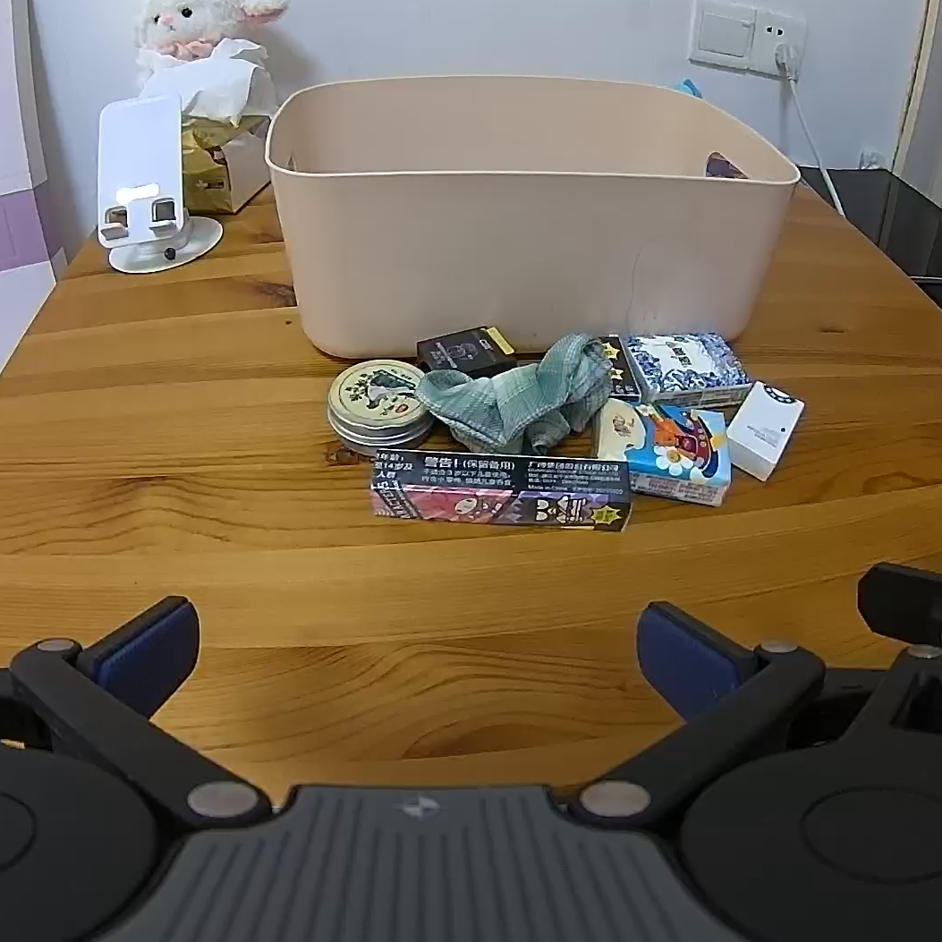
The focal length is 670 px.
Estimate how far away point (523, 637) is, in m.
0.250
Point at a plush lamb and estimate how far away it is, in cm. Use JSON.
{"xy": [206, 14], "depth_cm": 52.7}
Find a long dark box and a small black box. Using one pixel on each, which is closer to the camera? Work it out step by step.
Long dark box: at (501, 493), depth: about 27.5 cm
Small black box: at (465, 350), depth: about 33.0 cm
Comparison: 27.5 < 33.0
Closer to the camera: long dark box
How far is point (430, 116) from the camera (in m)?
0.443
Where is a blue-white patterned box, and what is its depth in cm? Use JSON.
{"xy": [684, 368], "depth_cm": 33.6}
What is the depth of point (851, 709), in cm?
7.8
